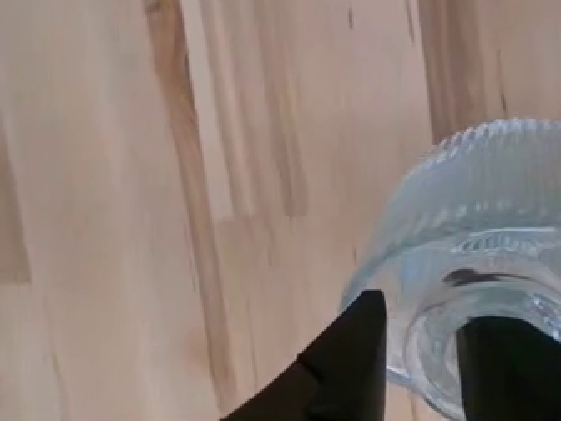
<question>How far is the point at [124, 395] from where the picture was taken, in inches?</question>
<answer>In this image, the depth of the point at [124, 395] is roughly 9.6 inches.</answer>
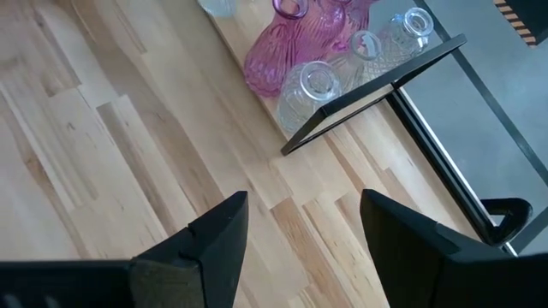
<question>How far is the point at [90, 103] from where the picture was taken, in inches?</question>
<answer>In this image, the depth of the point at [90, 103] is roughly 15.1 inches.</answer>
